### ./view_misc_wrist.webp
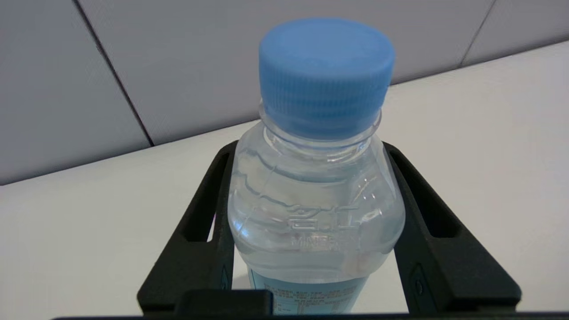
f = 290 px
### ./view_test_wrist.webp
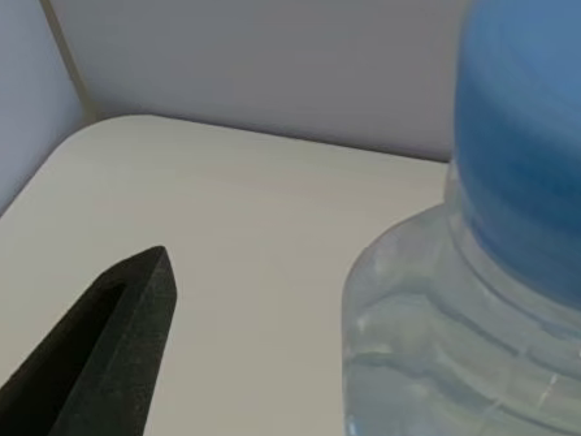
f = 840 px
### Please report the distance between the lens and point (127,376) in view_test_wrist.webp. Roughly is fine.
0.10 m.

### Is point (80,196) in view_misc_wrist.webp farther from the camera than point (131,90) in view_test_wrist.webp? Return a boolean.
False

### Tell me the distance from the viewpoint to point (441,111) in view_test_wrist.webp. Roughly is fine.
0.30 m.

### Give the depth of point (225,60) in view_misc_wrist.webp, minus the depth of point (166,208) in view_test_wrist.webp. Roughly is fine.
-0.05 m.

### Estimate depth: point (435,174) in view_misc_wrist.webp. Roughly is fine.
0.28 m.

